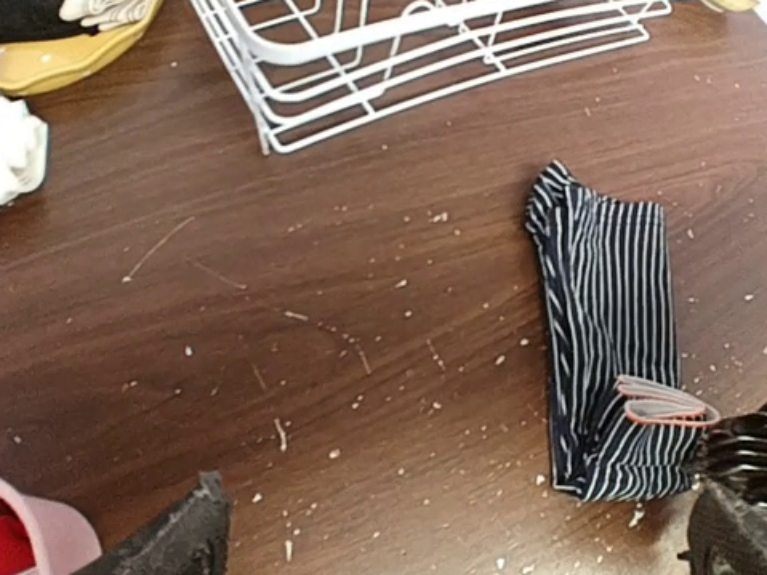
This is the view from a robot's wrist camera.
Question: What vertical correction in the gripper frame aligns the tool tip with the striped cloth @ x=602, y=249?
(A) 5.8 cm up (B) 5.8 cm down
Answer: (B) 5.8 cm down

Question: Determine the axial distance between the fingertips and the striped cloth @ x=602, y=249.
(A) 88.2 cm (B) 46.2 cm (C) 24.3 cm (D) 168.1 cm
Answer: (C) 24.3 cm

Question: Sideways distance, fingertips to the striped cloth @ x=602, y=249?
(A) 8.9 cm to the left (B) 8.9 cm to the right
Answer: (B) 8.9 cm to the right

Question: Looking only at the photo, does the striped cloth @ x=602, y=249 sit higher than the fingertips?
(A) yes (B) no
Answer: (A) yes

